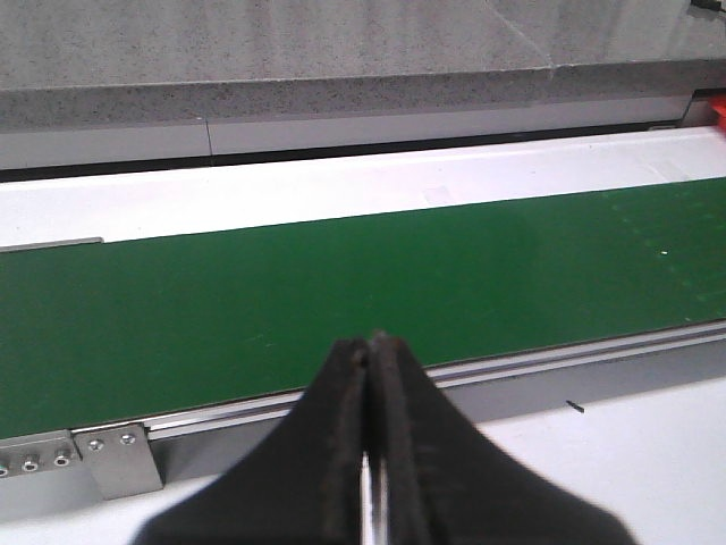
(1) Give me the range from the camera to the spot at pixel (32, 148).
Options: 9.6 in | 14.5 in | 21.8 in | 6.4 in
Solution: 21.8 in
(2) Please compute the straight-line distance between the spot at pixel (283, 124) and the spot at pixel (32, 148).
Options: 19.4 in | 9.7 in
Solution: 9.7 in
(3) Give me the range from the camera to the spot at pixel (170, 348).
Options: 13.1 in | 4.4 in | 7.5 in
Solution: 13.1 in
(4) Please compare the spot at pixel (301, 134) and the spot at pixel (115, 416) and say which is nearer to the camera.
Options: the spot at pixel (115, 416) | the spot at pixel (301, 134)
Solution: the spot at pixel (115, 416)
